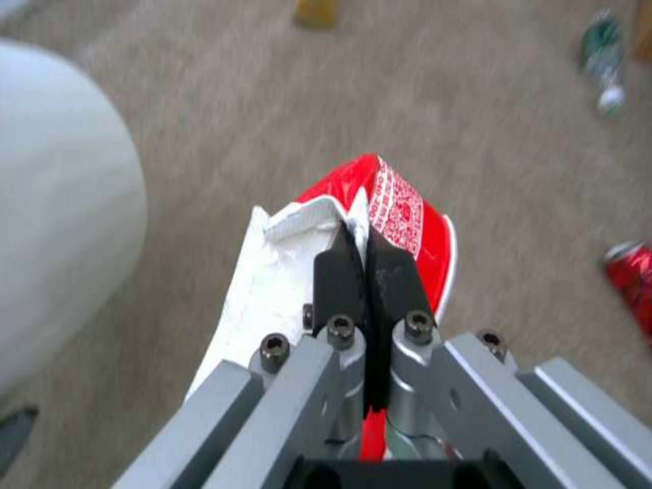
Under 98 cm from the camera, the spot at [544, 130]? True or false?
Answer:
true
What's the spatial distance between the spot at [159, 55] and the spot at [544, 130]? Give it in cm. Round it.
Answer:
about 77 cm
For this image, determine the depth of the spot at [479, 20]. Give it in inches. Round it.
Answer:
about 30 in
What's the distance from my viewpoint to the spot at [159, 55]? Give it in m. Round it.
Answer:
about 0.66 m
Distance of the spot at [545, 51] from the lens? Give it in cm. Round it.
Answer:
about 73 cm
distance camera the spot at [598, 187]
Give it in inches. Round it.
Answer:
about 23 in
